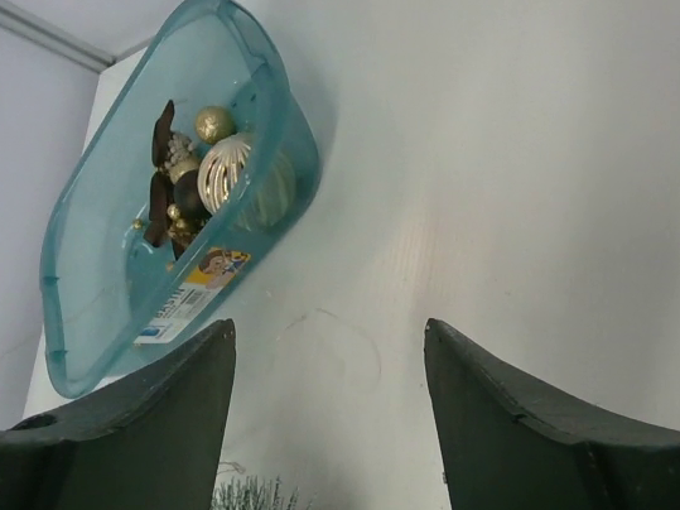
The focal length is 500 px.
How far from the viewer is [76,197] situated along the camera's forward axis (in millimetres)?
548

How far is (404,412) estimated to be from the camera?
0.991 feet

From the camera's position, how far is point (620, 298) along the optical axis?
24.0cm

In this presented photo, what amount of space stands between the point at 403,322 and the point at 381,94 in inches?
6.91

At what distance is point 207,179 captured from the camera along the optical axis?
371mm

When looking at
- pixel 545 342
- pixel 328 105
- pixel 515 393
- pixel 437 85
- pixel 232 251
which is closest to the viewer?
pixel 515 393

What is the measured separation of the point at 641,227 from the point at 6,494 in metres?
0.267

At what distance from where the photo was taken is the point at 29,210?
75.3 cm

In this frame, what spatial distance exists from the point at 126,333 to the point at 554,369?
31.0cm

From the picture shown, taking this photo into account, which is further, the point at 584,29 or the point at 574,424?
the point at 584,29

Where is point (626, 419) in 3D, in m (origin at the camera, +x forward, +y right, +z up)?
(0.077, 0.045, -0.026)

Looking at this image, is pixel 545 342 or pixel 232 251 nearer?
pixel 545 342

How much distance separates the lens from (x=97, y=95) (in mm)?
794

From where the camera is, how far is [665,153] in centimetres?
24.2

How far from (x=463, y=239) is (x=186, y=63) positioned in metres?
0.337

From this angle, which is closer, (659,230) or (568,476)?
(568,476)

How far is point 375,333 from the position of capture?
1.084 feet

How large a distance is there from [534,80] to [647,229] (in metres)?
0.113

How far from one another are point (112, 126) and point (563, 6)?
42.6 centimetres

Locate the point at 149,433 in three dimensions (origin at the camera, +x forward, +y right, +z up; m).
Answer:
(0.079, -0.031, -0.029)

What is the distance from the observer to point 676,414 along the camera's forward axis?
214 mm

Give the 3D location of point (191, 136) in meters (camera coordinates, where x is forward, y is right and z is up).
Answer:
(0.515, -0.155, 0.122)

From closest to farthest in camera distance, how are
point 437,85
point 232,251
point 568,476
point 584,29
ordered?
point 568,476
point 584,29
point 437,85
point 232,251
